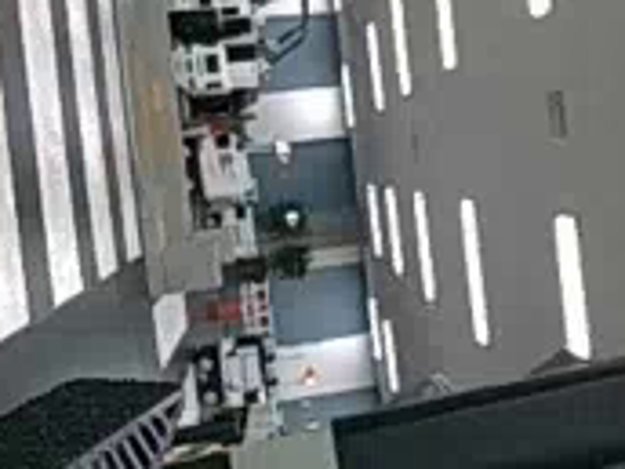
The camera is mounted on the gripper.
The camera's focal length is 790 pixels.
How far is pixel (474, 92) from me, looking through this camera? I need it in feet. Digits only. Answer: 20.0
How far is pixel (121, 19) from me, looking through this camera? I need it in feet. Digits only. Answer: 21.9
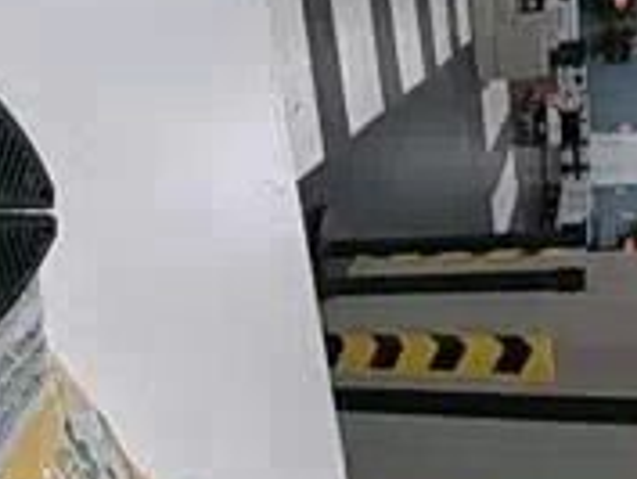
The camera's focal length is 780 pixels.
How far is pixel (372, 419) from me, looking through this camera? I need it in feet. Digits only. Answer: 8.2
How far is pixel (88, 142) from me, looking through this camera? I need it in feet. Digits only. Answer: 1.2
